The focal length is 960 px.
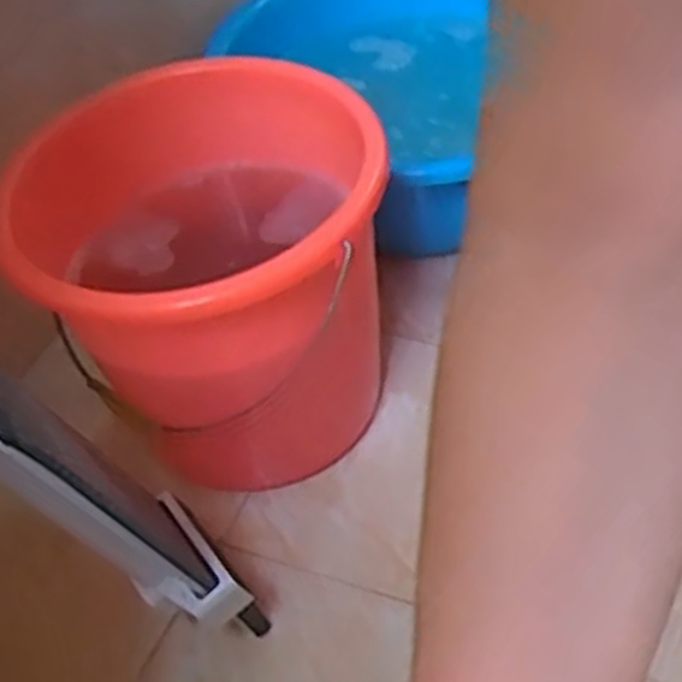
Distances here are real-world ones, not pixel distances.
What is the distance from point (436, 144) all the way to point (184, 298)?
56.6 cm

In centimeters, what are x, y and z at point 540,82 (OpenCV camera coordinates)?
(4.9, -6.3, 23.6)

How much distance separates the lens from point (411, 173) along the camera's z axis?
1.103 m

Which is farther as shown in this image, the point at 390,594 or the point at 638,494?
the point at 390,594

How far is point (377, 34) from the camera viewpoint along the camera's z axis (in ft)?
4.301

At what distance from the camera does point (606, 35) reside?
223 millimetres

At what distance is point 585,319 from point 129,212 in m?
0.716

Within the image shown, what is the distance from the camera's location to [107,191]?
90.4 centimetres

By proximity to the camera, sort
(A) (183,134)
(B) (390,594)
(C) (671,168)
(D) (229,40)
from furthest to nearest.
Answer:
(D) (229,40)
(A) (183,134)
(B) (390,594)
(C) (671,168)

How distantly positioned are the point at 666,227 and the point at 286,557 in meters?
0.692

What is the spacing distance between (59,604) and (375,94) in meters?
0.730

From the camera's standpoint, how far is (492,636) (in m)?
0.249

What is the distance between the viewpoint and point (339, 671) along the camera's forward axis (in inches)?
31.71

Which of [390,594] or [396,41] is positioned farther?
[396,41]

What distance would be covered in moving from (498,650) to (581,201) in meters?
0.119

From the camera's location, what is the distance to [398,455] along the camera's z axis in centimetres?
93.8

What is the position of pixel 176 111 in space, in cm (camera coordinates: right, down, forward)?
(-14.5, -20.6, 90.8)

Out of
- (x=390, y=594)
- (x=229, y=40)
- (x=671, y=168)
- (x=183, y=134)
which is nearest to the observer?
(x=671, y=168)

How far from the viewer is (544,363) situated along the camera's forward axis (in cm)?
25.0

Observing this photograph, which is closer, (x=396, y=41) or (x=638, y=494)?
(x=638, y=494)

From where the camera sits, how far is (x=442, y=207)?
114.9 cm

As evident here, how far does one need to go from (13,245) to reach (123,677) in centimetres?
37.9

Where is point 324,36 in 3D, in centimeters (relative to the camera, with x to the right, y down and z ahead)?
(-1.7, -39.2, 128.4)
